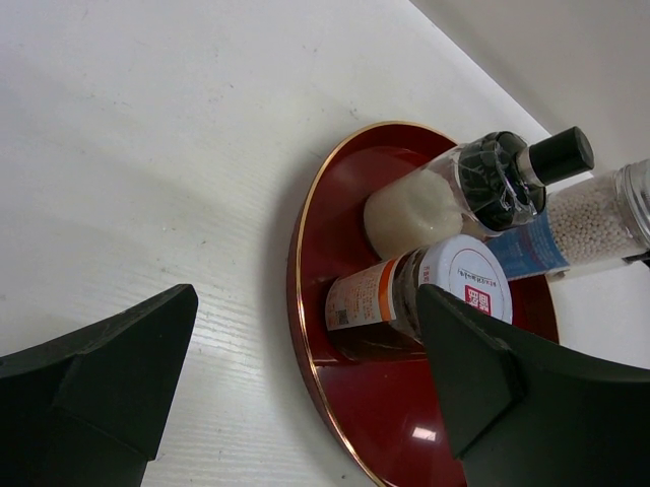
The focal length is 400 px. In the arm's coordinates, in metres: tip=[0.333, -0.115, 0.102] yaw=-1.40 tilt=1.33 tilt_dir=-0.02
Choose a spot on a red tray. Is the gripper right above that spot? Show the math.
Red tray: pixel (378, 406)
Spot straight below the gripper: (212, 329)
Error right in the picture ≈ 0.118 m
Error up in the picture ≈ -0.040 m
Picture right, in the arm's axes = (cos(yaw), sin(yaw)) = (cos(-1.40), sin(-1.40)) = (0.170, -0.985)
Picture up, in the arm's axes = (-sin(yaw), cos(yaw)) = (0.985, 0.170)
Move = error right · picture right + error up · picture up = 0.118 · (0.170, -0.985) + (-0.040) · (0.985, 0.170) = (-0.019, -0.123) m
Target = tip + move = (0.333, -0.115) + (-0.019, -0.123) = (0.314, -0.238) m
Length of the move = √((-0.019)² + (-0.123)²) = 0.124 m
Lined up (within 0.02 m)? 0.124 ≥ 0.02, so no
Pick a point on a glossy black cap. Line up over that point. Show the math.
Glossy black cap: pixel (563, 156)
Spot straight below the gripper: (212, 329)
Error right in the picture ≈ 0.123 m
Error up in the picture ≈ 0.080 m
Picture right, in the arm's axes = (cos(yaw), sin(yaw)) = (cos(-1.40), sin(-1.40)) = (0.170, -0.985)
Picture up, in the arm's axes = (-sin(yaw), cos(yaw)) = (0.985, 0.170)
Move = error right · picture right + error up · picture up = 0.123 · (0.170, -0.985) + 0.080 · (0.985, 0.170) = (0.100, -0.108) m
Target = tip + move = (0.333, -0.115) + (0.100, -0.108) = (0.433, -0.223) m
Length of the move = √(0.100² + (-0.108)²) = 0.147 m
Lined up before the move (within 0.02 m)? 0.147 ≥ 0.02, so no
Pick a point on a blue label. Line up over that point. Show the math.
Blue label: pixel (526, 251)
Spot straight below the gripper: (212, 329)
Error right in the picture ≈ 0.208 m
Error up in the picture ≈ 0.068 m
Picture right, in the arm's axes = (cos(yaw), sin(yaw)) = (cos(-1.40), sin(-1.40)) = (0.170, -0.985)
Picture up, in the arm's axes = (-sin(yaw), cos(yaw)) = (0.985, 0.170)
Move = error right · picture right + error up · picture up = 0.208 · (0.170, -0.985) + 0.068 · (0.985, 0.170) = (0.102, -0.193) m
Target = tip + move = (0.333, -0.115) + (0.102, -0.193) = (0.435, -0.308) m
Length of the move = √(0.102² + (-0.193)²) = 0.218 m
Lined up before the move (within 0.02 m)? 0.218 ≥ 0.02, so no
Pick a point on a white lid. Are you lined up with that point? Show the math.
White lid: pixel (461, 266)
Spot straight below the gripper: (212, 329)
Error right in the picture ≈ 0.085 m
Error up in the picture ≈ 0.024 m
Picture right, in the arm's axes = (cos(yaw), sin(yaw)) = (cos(-1.40), sin(-1.40)) = (0.170, -0.985)
Picture up, in the arm's axes = (-sin(yaw), cos(yaw)) = (0.985, 0.170)
Move = error right · picture right + error up · picture up = 0.085 · (0.170, -0.985) + 0.024 · (0.985, 0.170) = (0.038, -0.080) m
Target = tip + move = (0.333, -0.115) + (0.038, -0.080) = (0.371, -0.195) m
Length of the move = √(0.038² + (-0.080)²) = 0.089 m
Lined up (within 0.02 m)? 0.089 ≥ 0.02, so no
